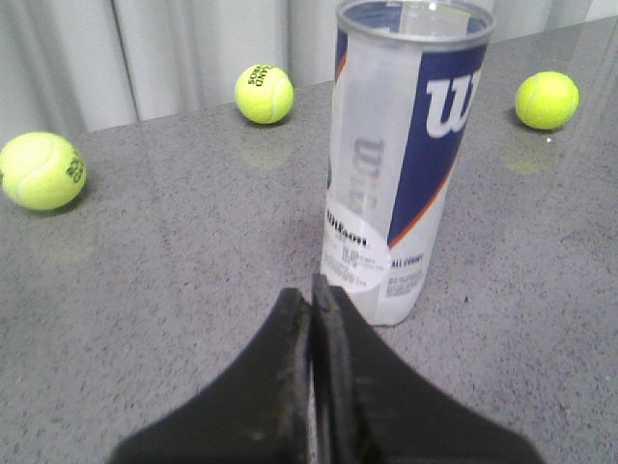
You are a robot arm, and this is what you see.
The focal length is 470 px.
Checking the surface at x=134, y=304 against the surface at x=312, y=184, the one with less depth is the surface at x=134, y=304.
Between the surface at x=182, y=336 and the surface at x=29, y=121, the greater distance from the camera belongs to the surface at x=29, y=121.
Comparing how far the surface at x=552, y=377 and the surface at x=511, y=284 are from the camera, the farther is the surface at x=511, y=284.
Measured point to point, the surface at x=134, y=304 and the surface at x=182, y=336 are 2 inches apart.
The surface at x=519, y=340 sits 13 inches from the camera.
